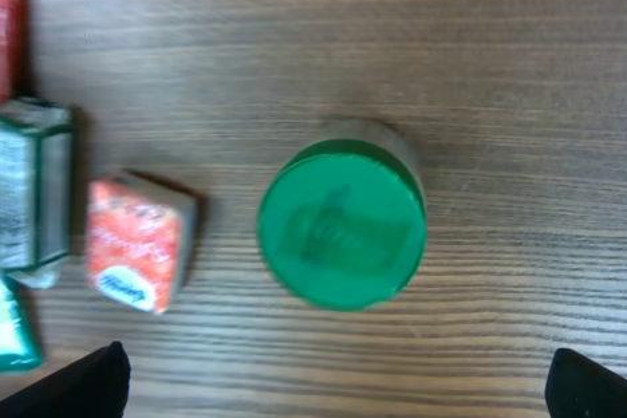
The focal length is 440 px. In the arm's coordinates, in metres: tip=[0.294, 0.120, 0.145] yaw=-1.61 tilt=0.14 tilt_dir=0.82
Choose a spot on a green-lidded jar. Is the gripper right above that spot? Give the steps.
Green-lidded jar: pixel (343, 217)
Where the gripper would land: (359, 238)
Gap right in the picture ≈ -0.006 m
Gap up in the picture ≈ 0.008 m
Picture right, in the arm's axes = (cos(yaw), sin(yaw)) = (cos(-1.61), sin(-1.61)) = (-0.039, -0.999)
Picture up, in the arm's axes = (-sin(yaw), cos(yaw)) = (0.999, -0.039)
Move = gap right × picture right + gap up × picture up = -0.006 × (-0.039, -0.999) + 0.008 × (0.999, -0.039) = (0.008, 0.006) m
Goal = tip + move = (0.294, 0.120) + (0.008, 0.006) = (0.302, 0.126) m
Length of the move = √(0.008² + 0.006²) = 0.010 m
Lined up (within 0.02 m)? 0.010 < 0.02, so yes
